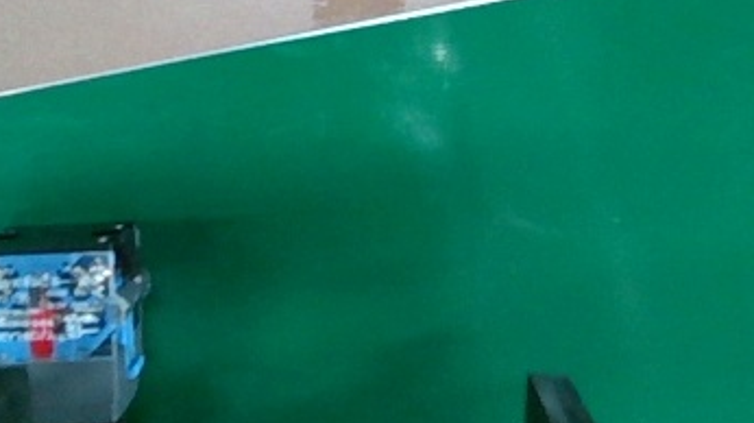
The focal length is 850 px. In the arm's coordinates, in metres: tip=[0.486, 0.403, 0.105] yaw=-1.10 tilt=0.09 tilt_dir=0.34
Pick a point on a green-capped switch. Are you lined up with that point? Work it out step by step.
Green-capped switch: pixel (51, 360)
Where the gripper would land: (293, 328)
Offset right in the picture: about -0.050 m
Offset up in the picture: about 0.004 m
Picture right, in the arm's axes = (cos(yaw), sin(yaw)) = (cos(-1.10), sin(-1.10)) = (0.454, -0.891)
Picture up, in the arm's axes = (-sin(yaw), cos(yaw)) = (0.891, 0.454)
Move = offset right * picture right + offset up * picture up = -0.050 * (0.454, -0.891) + 0.004 * (0.891, 0.454) = (-0.019, 0.046) m
Target = tip + move = (0.486, 0.403) + (-0.019, 0.046) = (0.467, 0.449) m
Length of the move = sqrt((-0.019)^2 + 0.046^2) = 0.050 m
Lined up (within 0.02 m)? 0.050 >= 0.02, so no
